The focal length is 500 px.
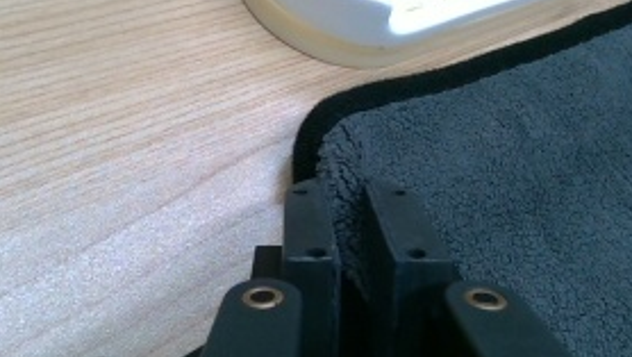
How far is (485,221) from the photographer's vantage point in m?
0.118

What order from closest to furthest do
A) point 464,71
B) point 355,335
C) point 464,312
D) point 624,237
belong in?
point 464,312 → point 355,335 → point 624,237 → point 464,71

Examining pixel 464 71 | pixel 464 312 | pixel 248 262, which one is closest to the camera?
pixel 464 312

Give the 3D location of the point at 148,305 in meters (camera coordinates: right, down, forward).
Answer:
(-0.033, 0.025, 0.096)

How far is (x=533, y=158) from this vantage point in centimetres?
14.3

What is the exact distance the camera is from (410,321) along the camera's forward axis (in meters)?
0.076

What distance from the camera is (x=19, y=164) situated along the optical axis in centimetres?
10.2

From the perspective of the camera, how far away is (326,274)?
75 mm

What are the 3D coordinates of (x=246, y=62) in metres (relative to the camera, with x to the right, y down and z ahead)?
(-0.020, -0.032, 0.139)

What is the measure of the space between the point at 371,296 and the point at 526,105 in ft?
0.342

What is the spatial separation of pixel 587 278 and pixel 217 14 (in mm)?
121

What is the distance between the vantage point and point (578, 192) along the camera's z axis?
0.464 feet

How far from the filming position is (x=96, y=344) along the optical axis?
0.293 ft

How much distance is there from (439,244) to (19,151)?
0.292 feet

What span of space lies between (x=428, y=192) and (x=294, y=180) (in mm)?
32

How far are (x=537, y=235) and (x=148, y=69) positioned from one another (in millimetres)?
106

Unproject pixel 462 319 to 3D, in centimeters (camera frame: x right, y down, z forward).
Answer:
(1.9, 1.9, 6.6)

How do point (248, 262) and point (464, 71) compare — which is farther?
point (464, 71)

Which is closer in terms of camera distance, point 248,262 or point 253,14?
point 248,262

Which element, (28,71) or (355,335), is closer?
(355,335)

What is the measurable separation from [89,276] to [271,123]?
5.9cm

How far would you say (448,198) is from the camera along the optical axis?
119 mm

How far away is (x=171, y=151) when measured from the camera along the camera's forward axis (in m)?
0.116
